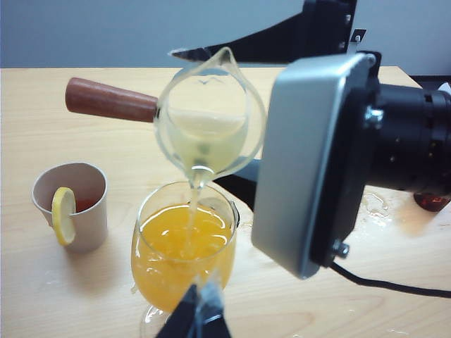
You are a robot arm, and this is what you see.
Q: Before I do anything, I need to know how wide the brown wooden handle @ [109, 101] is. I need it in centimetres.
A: 1.6 centimetres.
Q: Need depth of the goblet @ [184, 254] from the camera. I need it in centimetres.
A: 21.9 centimetres.
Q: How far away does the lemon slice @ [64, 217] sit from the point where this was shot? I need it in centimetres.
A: 30.6 centimetres.
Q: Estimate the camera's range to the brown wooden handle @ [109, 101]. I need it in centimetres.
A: 16.8 centimetres.
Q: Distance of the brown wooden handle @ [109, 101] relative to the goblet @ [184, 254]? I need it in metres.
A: 0.112 metres.
